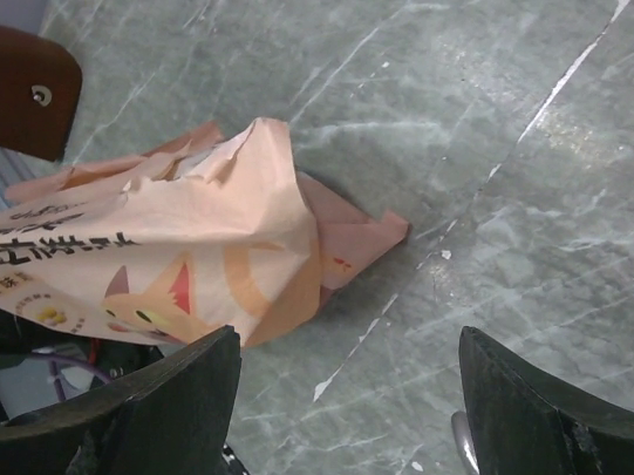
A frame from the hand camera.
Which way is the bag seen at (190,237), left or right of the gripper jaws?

Going by the photo, left.

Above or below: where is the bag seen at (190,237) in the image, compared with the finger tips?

In the image, the bag seen at (190,237) is above the finger tips.

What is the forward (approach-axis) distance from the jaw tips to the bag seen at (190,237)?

55 millimeters in the pointing direction.

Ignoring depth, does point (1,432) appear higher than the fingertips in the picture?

No.

